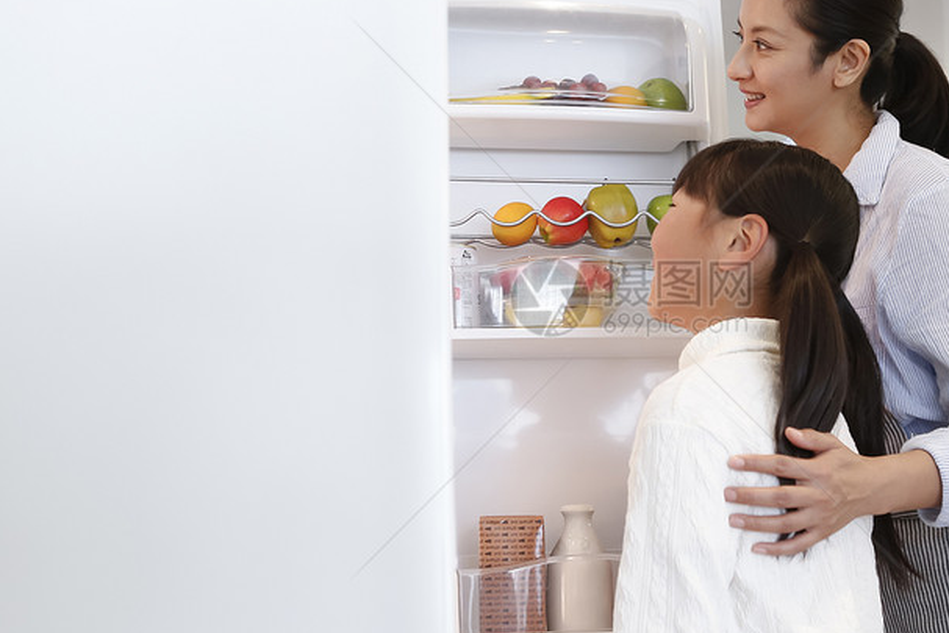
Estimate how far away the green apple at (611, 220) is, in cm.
141.8
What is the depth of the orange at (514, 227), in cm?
140.8
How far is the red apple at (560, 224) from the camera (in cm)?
140.9
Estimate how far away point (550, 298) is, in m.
1.354
